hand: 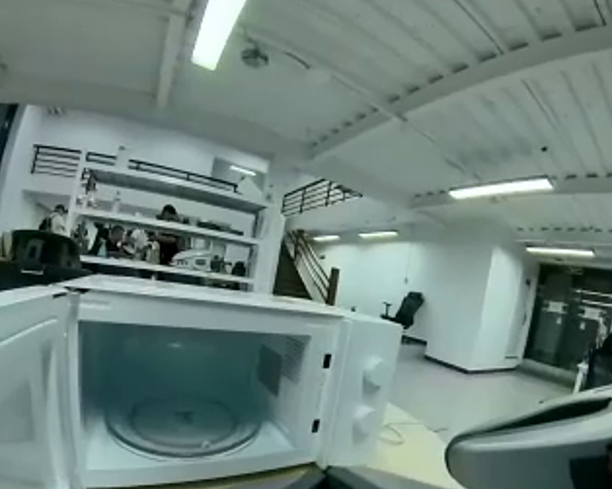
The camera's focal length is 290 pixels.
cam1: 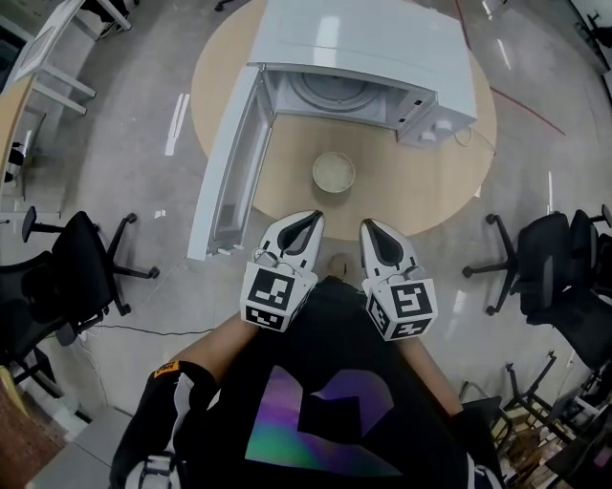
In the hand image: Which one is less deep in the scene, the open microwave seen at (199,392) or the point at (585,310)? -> open microwave seen at (199,392)
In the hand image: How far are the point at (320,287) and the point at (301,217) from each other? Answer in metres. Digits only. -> 1.69
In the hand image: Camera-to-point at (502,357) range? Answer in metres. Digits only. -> 4.67
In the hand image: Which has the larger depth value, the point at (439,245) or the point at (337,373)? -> point at (439,245)
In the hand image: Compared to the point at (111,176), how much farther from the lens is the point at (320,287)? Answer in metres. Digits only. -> 3.42
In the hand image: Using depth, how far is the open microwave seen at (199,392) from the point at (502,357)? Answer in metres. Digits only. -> 6.01
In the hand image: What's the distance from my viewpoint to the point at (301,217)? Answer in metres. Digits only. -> 6.79
